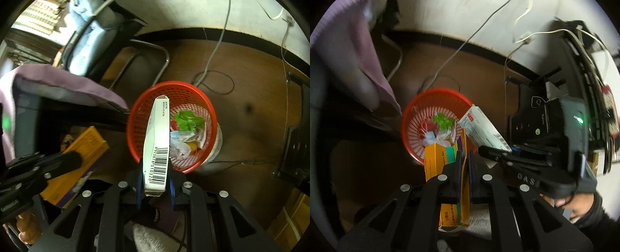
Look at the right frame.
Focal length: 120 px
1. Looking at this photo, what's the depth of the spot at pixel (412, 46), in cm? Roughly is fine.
about 73 centimeters
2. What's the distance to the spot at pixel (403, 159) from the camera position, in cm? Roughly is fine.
about 62 centimeters
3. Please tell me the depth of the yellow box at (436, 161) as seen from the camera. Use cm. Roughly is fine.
about 12 centimeters
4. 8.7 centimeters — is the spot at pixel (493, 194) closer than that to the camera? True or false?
true
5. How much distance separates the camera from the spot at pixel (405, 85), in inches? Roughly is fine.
about 27 inches
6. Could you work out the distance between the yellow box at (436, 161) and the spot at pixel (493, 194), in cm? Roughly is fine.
about 8 centimeters
